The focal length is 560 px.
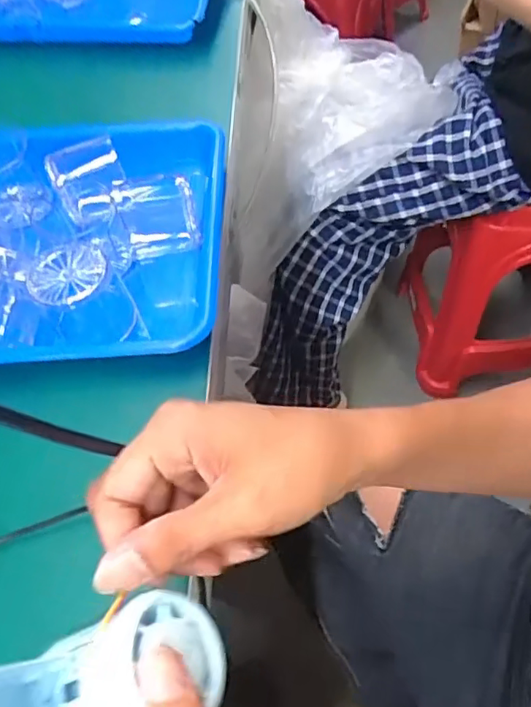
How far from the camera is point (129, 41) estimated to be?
0.652 m

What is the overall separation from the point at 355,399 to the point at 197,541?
121.8 cm

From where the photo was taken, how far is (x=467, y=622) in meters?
0.477

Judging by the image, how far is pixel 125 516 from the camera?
0.248 meters

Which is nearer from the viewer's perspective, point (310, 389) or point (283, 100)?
point (283, 100)

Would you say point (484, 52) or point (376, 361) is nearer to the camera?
point (484, 52)

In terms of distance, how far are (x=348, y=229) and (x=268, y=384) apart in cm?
32.6

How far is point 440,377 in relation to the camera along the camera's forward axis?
1.126 meters

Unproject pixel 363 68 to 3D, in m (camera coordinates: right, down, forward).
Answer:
(0.148, -0.421, 0.835)

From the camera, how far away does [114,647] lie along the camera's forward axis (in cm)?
22.4

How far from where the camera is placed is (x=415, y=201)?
82.4 centimetres

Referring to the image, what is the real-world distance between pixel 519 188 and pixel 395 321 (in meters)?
0.578

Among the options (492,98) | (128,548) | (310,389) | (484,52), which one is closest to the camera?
(128,548)

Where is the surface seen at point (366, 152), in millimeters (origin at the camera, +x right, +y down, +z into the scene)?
(149, -290, 809)

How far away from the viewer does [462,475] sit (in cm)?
31.5

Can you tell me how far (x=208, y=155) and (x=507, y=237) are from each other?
548 millimetres

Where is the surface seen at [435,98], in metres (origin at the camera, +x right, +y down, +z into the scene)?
(0.248, -0.368, 0.801)

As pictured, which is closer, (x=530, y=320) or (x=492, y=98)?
(x=492, y=98)

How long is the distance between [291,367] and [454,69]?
575 mm

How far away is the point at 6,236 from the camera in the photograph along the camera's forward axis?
463 mm

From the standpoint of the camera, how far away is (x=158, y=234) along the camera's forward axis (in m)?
0.484

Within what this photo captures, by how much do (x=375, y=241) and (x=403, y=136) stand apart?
0.169 meters

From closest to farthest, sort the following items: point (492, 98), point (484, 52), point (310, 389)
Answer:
1. point (492, 98)
2. point (484, 52)
3. point (310, 389)
